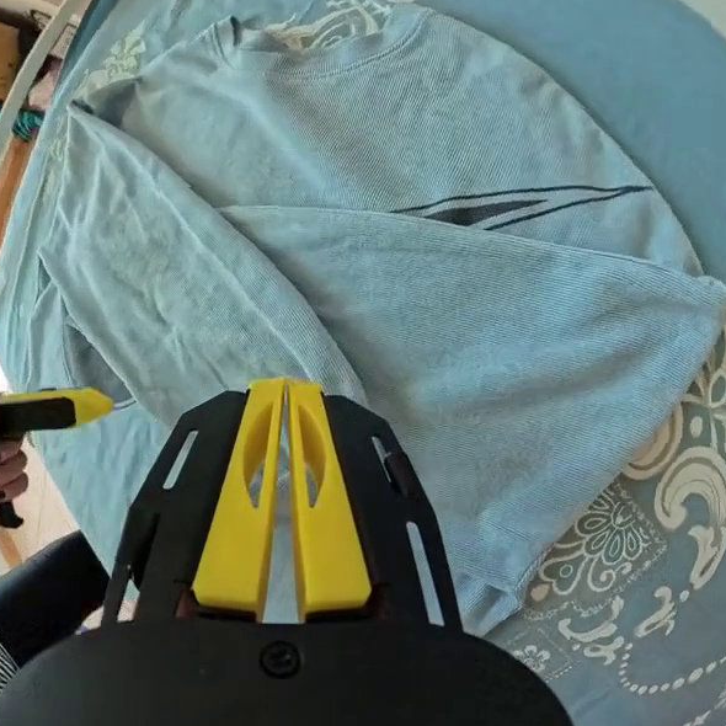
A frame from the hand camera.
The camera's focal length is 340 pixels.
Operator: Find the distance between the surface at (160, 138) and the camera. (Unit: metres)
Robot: 0.276
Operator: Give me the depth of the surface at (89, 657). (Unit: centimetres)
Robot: 2.9
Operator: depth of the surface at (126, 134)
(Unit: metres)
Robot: 0.286
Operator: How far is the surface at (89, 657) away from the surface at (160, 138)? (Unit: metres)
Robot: 0.412
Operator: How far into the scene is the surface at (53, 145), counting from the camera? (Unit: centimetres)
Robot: 35.1
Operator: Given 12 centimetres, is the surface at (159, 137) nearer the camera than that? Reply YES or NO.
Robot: NO
